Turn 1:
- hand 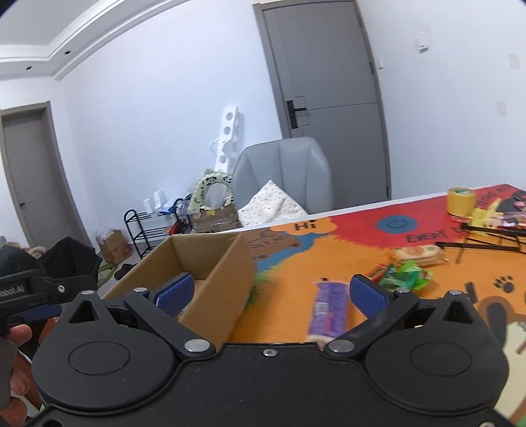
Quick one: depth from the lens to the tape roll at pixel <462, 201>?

about 1.4 ft

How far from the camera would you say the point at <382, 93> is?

about 5.5 ft

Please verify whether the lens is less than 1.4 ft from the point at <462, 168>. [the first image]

no

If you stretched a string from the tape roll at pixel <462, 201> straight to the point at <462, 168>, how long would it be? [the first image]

about 2.3 ft

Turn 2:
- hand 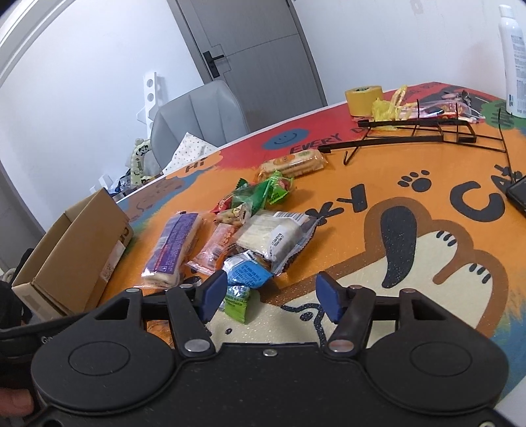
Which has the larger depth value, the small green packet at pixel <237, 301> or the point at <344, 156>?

the point at <344, 156>

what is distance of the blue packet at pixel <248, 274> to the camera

about 0.6 ft

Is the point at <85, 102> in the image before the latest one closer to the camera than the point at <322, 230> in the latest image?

no

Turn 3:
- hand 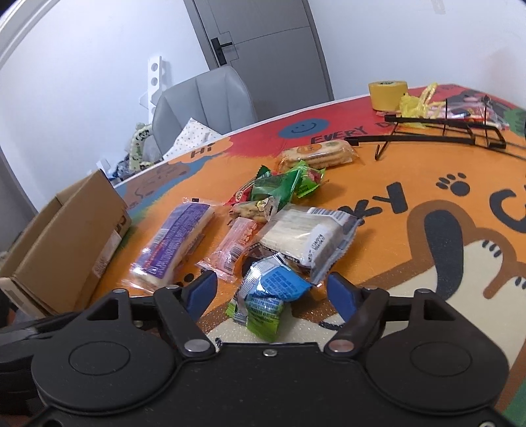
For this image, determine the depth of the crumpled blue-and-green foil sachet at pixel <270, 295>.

about 0.5 ft

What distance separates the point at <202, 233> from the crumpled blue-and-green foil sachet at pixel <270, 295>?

about 0.4 ft

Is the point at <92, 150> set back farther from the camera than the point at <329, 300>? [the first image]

yes

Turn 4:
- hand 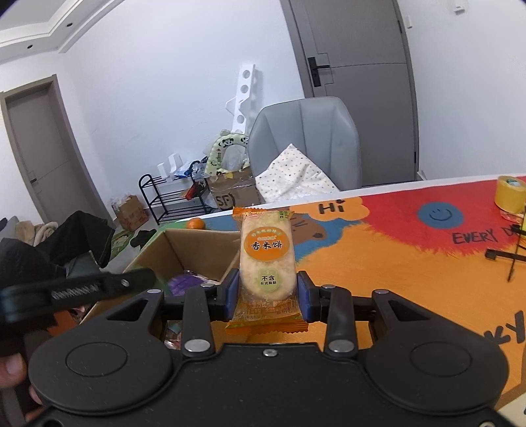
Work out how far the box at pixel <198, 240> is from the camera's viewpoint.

about 1.1 ft

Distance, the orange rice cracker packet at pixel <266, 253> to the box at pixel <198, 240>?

about 0.7 ft

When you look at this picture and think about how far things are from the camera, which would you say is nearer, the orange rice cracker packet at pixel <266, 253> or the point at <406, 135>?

the orange rice cracker packet at pixel <266, 253>

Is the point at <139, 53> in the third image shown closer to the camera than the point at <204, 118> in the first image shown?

yes

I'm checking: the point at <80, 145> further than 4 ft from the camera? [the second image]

yes

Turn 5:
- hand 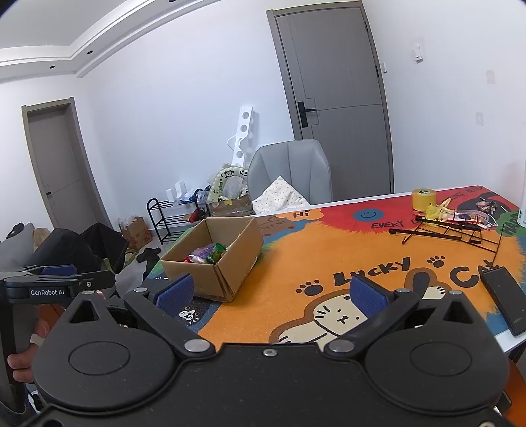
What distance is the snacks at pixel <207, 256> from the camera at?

about 1.8 ft

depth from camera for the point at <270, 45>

about 5.9 ft

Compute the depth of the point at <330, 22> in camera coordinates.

about 5.3 ft

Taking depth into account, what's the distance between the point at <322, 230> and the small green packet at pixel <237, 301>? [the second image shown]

about 0.4 ft

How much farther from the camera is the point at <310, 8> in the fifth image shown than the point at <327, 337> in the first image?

4.4 ft

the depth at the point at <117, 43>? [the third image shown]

about 4.2 ft

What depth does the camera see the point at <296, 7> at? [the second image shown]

about 4.4 ft

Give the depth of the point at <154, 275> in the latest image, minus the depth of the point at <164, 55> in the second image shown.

-2.8 ft

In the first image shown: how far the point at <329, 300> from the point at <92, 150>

about 9.0 ft

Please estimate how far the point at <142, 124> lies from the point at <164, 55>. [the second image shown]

about 2.0 ft

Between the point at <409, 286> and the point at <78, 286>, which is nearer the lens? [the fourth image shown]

the point at <78, 286>

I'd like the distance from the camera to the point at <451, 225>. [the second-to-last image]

about 1.1 ft

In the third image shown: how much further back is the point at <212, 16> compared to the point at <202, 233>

about 3.5 ft

